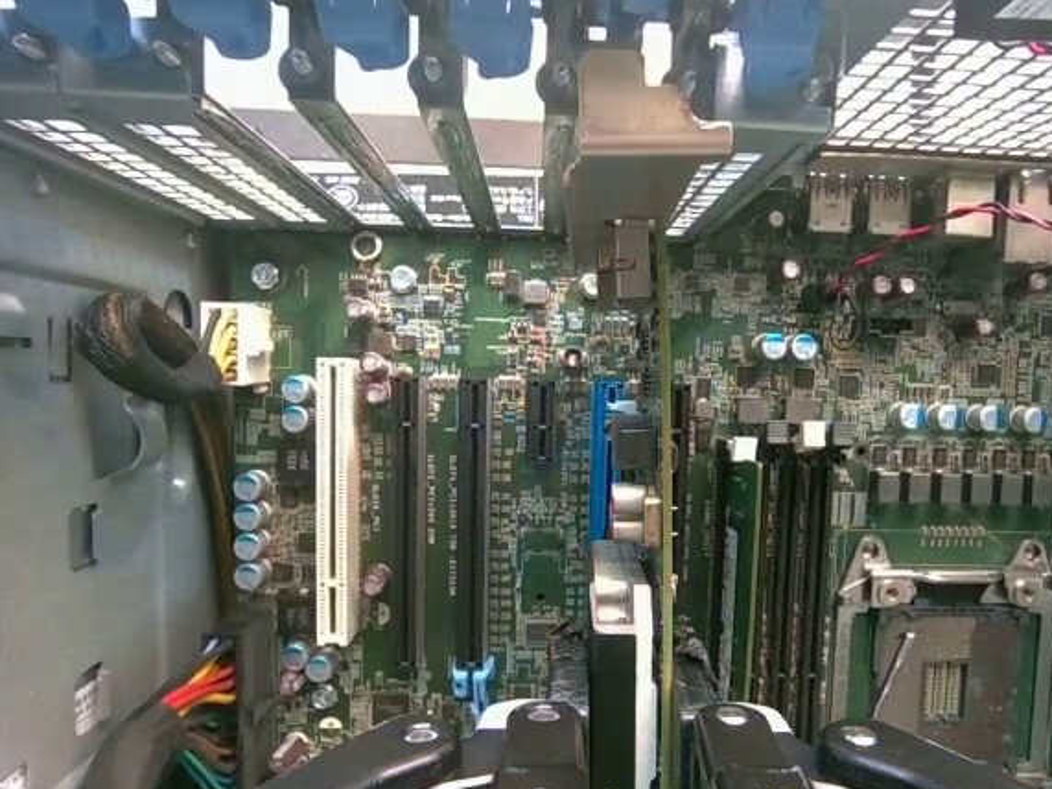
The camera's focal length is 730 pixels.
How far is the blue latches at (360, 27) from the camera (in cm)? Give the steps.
Real size ≈ 1.2 cm
Edge pixels: (321, 27), (408, 27)
Size in the image = 408 - 321 = 87 px
Distance = focal length · real size / size in the image = 730 · 1.2 / 87 = 10.1 cm
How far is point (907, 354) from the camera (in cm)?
23.3
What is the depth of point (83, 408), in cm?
16.4
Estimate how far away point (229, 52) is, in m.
0.108
